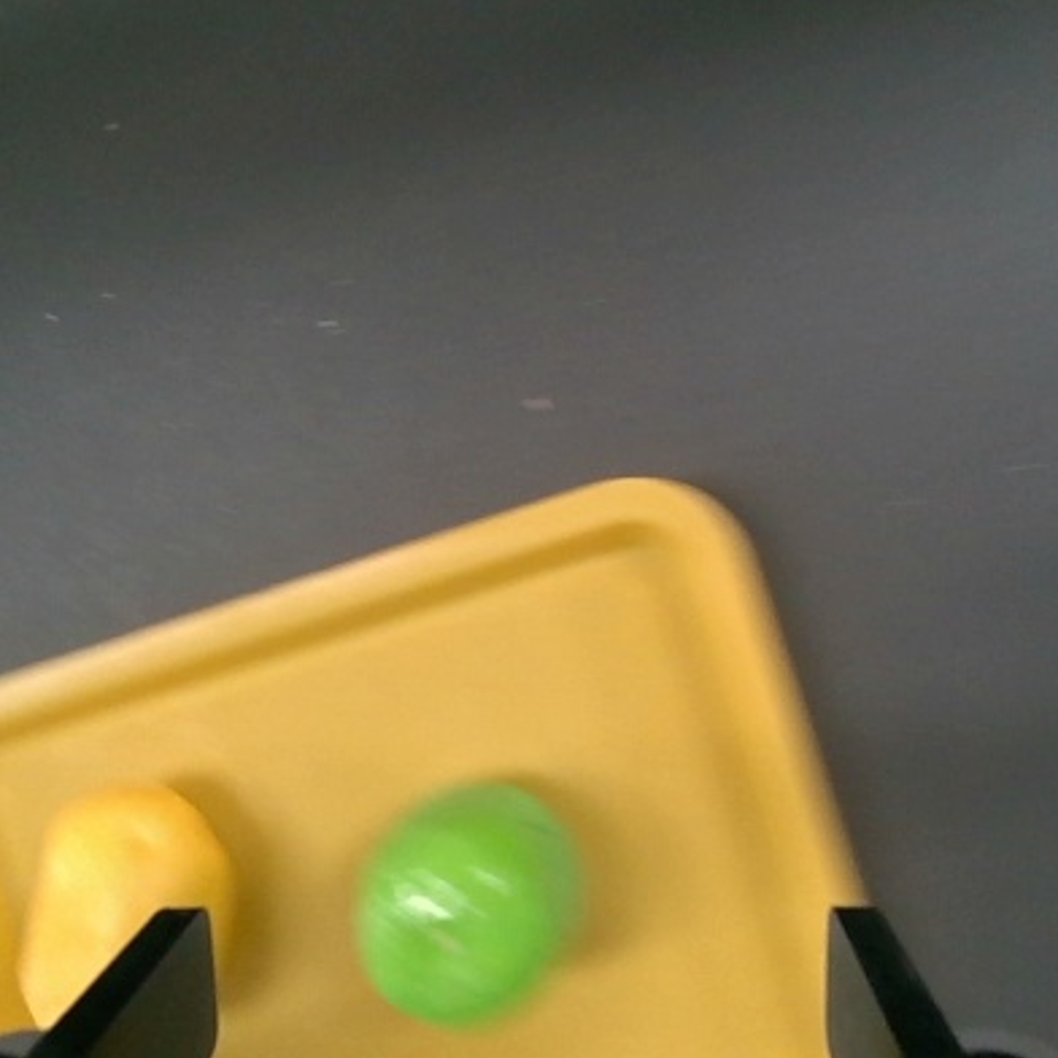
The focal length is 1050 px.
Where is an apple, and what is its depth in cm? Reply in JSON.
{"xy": [470, 902], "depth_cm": 31.9}
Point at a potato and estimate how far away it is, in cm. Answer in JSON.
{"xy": [128, 902], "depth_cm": 33.9}
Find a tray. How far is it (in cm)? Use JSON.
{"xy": [322, 600], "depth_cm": 35.4}
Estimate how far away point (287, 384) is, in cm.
38.0
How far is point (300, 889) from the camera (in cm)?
39.0
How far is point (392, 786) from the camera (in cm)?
38.5
